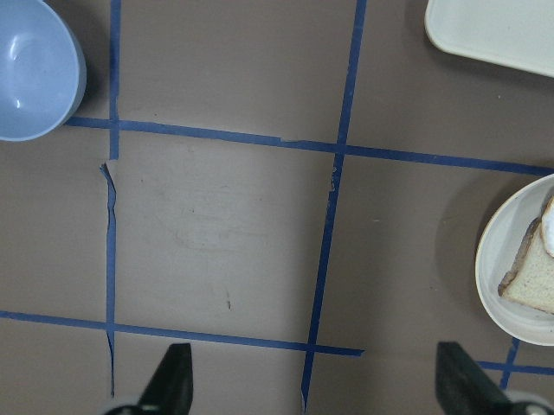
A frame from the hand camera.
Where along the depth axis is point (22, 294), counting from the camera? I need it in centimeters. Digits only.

46.9

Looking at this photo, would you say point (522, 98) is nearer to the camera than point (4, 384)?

yes

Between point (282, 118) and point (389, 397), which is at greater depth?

point (389, 397)

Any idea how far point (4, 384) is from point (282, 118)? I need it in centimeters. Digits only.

47.5

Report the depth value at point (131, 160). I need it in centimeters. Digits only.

43.2

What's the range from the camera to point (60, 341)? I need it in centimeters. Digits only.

48.3

